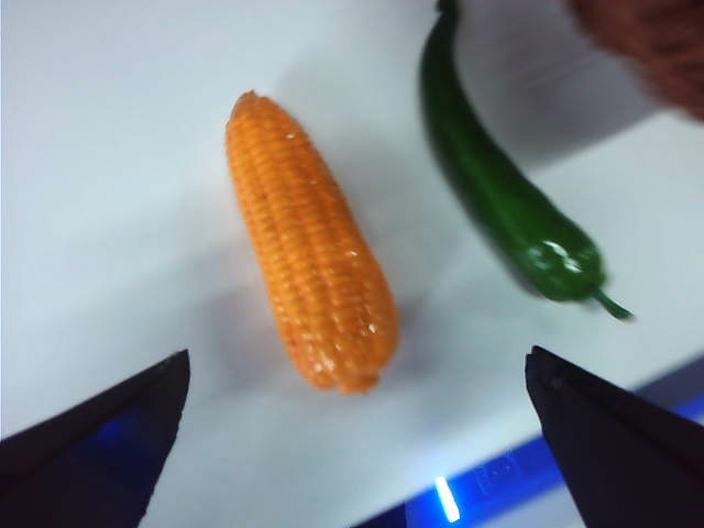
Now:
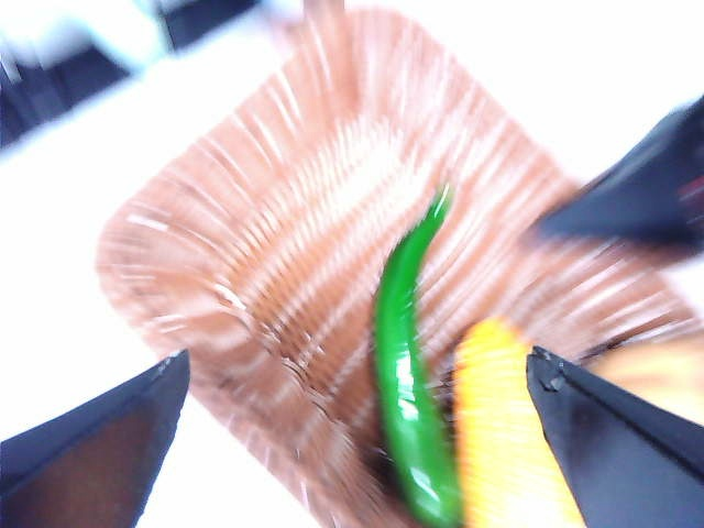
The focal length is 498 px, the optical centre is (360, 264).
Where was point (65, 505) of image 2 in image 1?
on the gripper
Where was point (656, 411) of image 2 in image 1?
on the gripper
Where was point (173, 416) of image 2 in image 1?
on the gripper
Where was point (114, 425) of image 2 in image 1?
on the gripper
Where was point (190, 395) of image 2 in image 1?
on the gripper
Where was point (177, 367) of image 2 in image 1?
on the gripper
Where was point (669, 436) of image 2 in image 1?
on the gripper
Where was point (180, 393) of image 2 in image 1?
on the gripper
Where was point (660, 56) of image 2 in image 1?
out of view
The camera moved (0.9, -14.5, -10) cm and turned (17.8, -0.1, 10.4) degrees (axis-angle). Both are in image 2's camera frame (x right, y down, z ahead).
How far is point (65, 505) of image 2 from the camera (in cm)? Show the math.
In image 1: it moves with the camera, so can't triangulate
Depth ≈ 6.2 cm
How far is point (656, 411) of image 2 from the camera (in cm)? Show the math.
In image 1: it moves with the camera, so can't triangulate
Depth ≈ 7.9 cm
